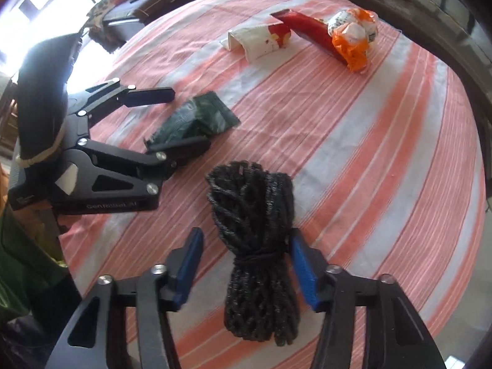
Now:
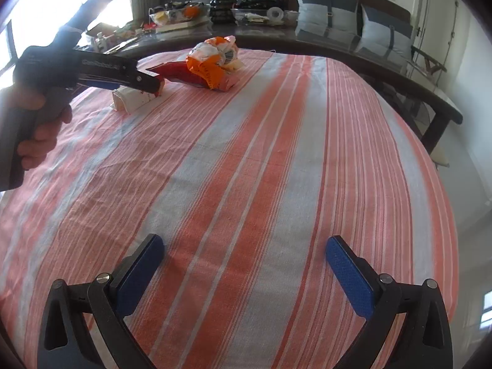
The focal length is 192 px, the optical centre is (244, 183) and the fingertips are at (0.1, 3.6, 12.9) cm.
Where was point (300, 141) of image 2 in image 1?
[409, 169]
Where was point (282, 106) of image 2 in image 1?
[405, 118]
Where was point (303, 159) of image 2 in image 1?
[405, 191]
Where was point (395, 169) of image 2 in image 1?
[456, 230]
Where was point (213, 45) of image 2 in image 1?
[359, 21]
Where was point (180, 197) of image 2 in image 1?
[308, 193]
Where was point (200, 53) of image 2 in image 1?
[349, 32]
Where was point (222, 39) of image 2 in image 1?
[366, 15]
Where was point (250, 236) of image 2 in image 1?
[349, 245]
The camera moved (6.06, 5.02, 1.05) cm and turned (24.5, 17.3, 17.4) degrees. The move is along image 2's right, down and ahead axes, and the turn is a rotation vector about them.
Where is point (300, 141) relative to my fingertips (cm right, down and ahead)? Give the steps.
In image 1: (409, 169)
Lens distortion: too large to triangulate
Depth ≈ 16.3 cm
Right of the camera ≈ 5.0 cm
Down from the camera ≈ -3.7 cm
From the fingertips = (right, down, depth) - fingertips = (5.0, -3.7, 16.3) - (0.1, 3.6, 12.9) = (4.9, -7.3, 3.4) cm
Is that point where the fingertips would close? no
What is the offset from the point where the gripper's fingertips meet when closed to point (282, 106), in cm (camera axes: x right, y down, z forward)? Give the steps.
In image 1: (405, 118)
Lens distortion: too large to triangulate
Depth ≈ 19.7 cm
Right of the camera ≈ 4.3 cm
Down from the camera ≈ -8.5 cm
From the fingertips = (right, down, depth) - fingertips = (4.3, -8.5, 19.7) - (0.1, 3.6, 12.9) = (4.2, -12.1, 6.8) cm
Is that point where the fingertips would close? no
